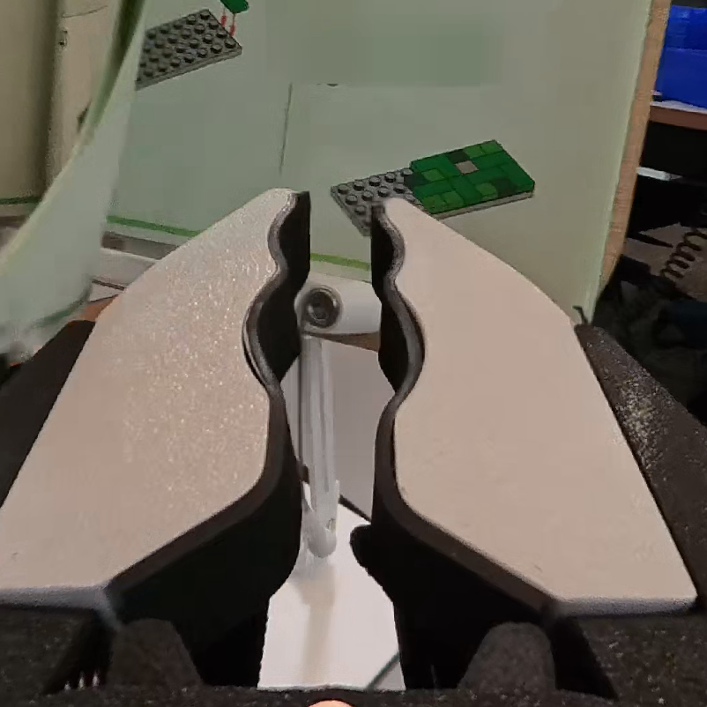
When you look at this picture and think about how far things are from the camera, which would you say is nearer, the spot at pixel (104,149) or the spot at pixel (36,482)?
spot at pixel (36,482)
quick q: the spot at pixel (419,519) under 0.1 meters from the cam?
yes
between the spot at pixel (345,631) and the spot at pixel (695,472) which is further from camera
spot at pixel (345,631)
How far away from the viewer does the spot at pixel (252,621) sit (m)?
0.307
Find the distance between the spot at pixel (230,201) and the camera. Report lengths in m.
0.218
